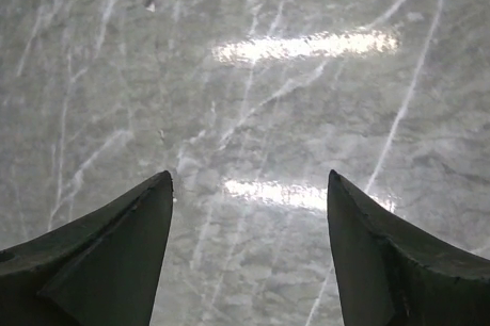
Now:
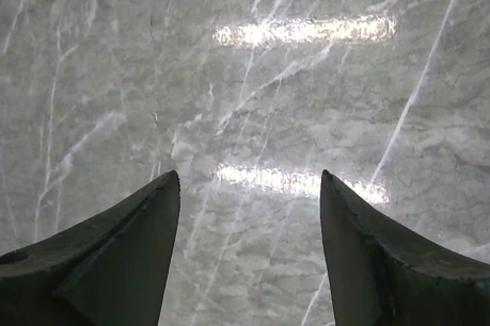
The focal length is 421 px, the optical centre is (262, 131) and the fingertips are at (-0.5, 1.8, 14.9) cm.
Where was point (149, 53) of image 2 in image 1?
[155, 74]
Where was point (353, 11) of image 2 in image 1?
[344, 31]
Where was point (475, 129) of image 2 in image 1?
[461, 140]
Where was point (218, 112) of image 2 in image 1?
[220, 128]
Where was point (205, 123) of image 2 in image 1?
[208, 139]
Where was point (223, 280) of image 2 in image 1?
[228, 290]
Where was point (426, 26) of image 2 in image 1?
[412, 44]
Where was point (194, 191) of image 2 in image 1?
[199, 204]
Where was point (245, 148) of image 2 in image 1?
[246, 162]
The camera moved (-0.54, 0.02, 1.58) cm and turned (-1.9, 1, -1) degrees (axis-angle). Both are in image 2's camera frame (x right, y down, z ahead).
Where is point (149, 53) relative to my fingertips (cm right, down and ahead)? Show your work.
Match in image 1: (155, 74)
Lens distortion: small
Without the rotation = (155, 74) rotated by (1.9, -1, 1) degrees = (148, 57)
Shift in y = 57 - 53 = 4 px, too small to triangulate
Depth by eye ≈ 32.3 cm
Right of the camera = (x - centre x) * depth / focal length = (149 - 262) * 32.3 / 421 = -8.7 cm
Down from the camera = (y - centre y) * depth / focal length = (53 - 131) * 32.3 / 421 = -6.0 cm
Offset = (right, down, depth) - fingertips = (-8.7, -6.0, 32.3) - (-0.5, 1.8, 14.9) = (-8.2, -7.8, 17.4) cm
Between the fingers? no
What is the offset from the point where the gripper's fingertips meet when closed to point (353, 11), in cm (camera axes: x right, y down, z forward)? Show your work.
Match in image 1: (344, 31)
Lens distortion: small
Without the rotation = (344, 31) rotated by (1.9, -1, 1) degrees = (339, 18)
Shift in x = 339 - 353 = -14 px
Pixels from centre = 339 - 262 = 77 px
Depth = (focal length * move right - pixels from centre * move ahead) / shift = (421 * (-0.54) - 77 * 1.58) / (-14) = (-227.34 - 121.66) / (-14) = -349 / (-14) = 24.9 cm
Right of the camera = (x - centre x) * depth / focal length = (353 - 262) * 24.9 / 421 = 5.4 cm
Down from the camera = (y - centre y) * depth / focal length = (11 - 131) * 24.9 / 421 = -7.1 cm
Offset = (right, down, depth) - fingertips = (5.4, -7.1, 24.9) - (-0.5, 1.8, 14.9) = (5.9, -8.9, 10.0) cm
Between the fingers? no
